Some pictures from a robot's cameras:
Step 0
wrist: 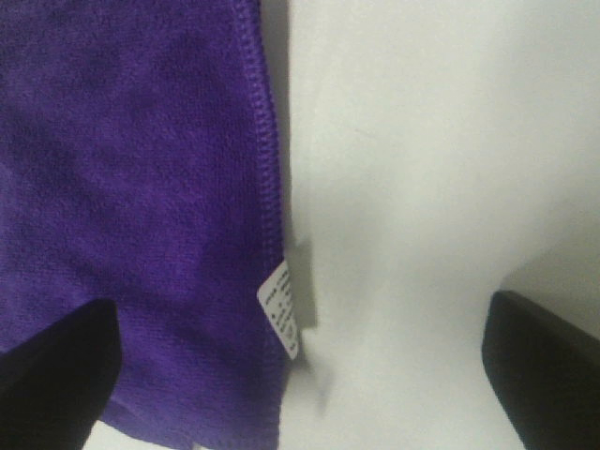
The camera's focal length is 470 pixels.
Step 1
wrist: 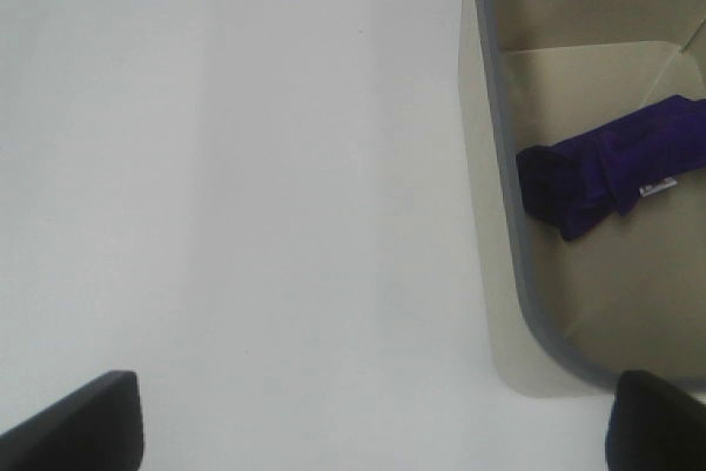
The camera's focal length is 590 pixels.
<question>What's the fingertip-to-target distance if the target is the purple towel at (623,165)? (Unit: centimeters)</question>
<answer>About 35.0 centimetres straight-line.</answer>
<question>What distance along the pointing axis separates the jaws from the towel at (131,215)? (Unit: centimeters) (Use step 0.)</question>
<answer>2.9 centimetres forward.</answer>
